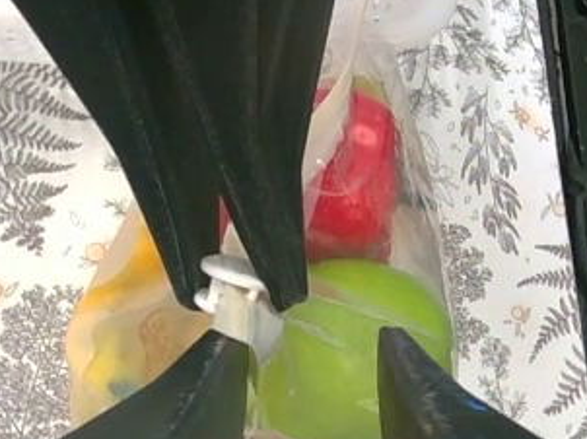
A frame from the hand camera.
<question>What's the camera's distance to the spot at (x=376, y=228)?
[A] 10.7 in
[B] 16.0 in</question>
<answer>[A]</answer>
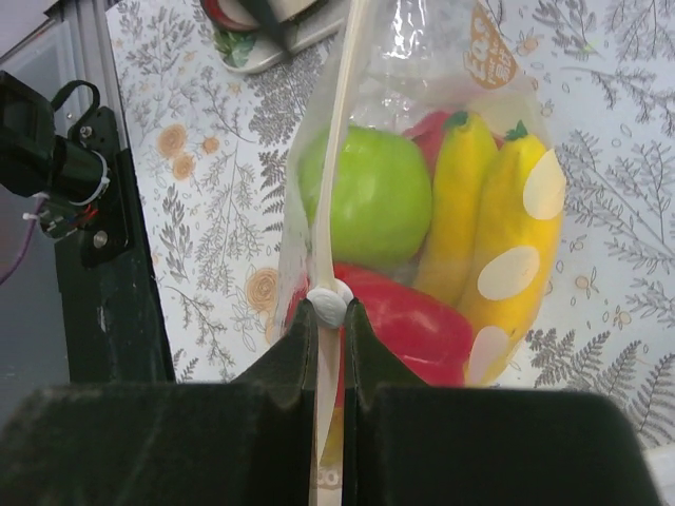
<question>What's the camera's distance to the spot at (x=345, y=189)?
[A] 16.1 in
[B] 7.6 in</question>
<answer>[B]</answer>
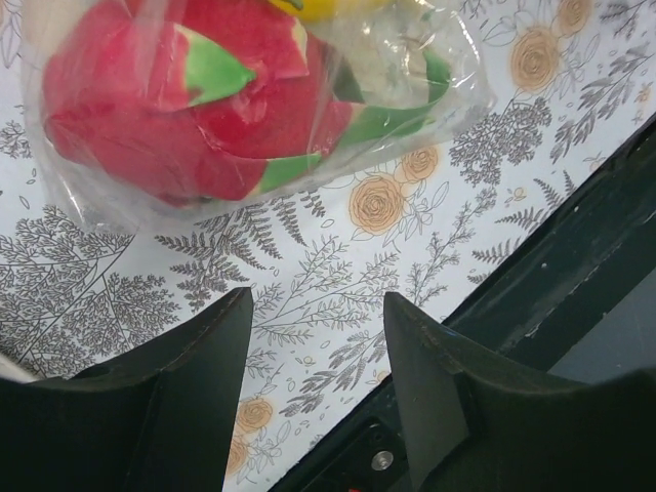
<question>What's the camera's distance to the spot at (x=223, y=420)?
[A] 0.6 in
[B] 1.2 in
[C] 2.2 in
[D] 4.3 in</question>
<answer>[D]</answer>
